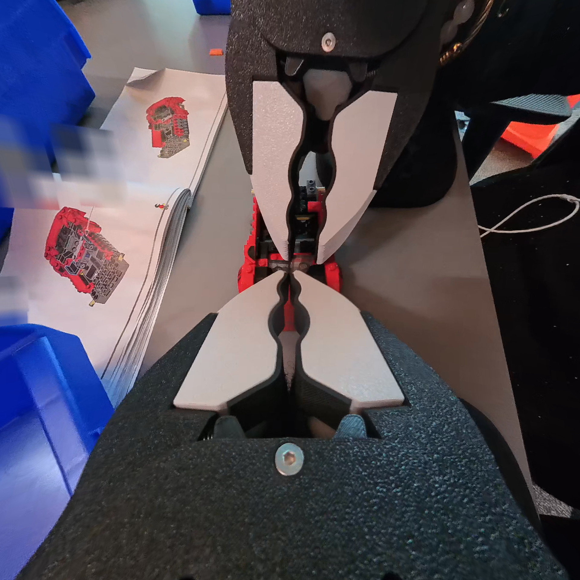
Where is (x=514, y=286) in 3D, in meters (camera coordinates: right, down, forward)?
(0.187, -0.003, 0.203)

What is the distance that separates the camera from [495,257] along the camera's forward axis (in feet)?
0.71

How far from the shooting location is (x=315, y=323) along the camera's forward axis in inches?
3.56

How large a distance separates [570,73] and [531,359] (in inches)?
9.98

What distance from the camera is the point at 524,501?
125 millimetres

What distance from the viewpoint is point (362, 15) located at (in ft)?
0.32

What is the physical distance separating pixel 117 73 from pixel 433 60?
14.84 inches

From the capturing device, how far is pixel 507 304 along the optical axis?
20.3cm

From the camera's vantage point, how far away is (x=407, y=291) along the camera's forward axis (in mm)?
188

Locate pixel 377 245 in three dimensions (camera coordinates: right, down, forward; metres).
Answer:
(0.073, -0.037, 0.203)

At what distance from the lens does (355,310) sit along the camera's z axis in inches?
3.77

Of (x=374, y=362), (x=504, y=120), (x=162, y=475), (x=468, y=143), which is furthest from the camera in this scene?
(x=468, y=143)

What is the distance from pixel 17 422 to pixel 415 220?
32.1 centimetres

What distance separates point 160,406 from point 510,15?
0.34 metres

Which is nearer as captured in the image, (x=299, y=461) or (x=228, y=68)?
(x=299, y=461)

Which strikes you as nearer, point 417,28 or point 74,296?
point 417,28

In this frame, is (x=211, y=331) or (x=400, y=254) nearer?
(x=211, y=331)

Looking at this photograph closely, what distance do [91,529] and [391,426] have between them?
0.201 ft

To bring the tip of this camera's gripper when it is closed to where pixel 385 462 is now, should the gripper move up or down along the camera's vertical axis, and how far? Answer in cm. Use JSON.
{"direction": "down", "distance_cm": 4.4}

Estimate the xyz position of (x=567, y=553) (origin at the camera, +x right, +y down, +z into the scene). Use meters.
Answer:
(0.180, 0.171, 0.158)

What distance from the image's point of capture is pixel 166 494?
4.5cm

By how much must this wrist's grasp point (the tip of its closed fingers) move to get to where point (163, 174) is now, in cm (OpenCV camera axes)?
(-12.3, -10.3, 9.2)

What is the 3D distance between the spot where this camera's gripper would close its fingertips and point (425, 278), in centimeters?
11.6

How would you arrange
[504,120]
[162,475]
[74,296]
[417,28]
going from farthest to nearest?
[504,120] → [74,296] → [417,28] → [162,475]

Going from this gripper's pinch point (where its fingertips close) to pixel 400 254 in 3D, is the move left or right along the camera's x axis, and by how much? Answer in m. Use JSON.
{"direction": "right", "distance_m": 0.091}

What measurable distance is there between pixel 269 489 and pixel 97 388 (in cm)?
13.5

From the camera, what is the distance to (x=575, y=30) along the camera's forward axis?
0.19m
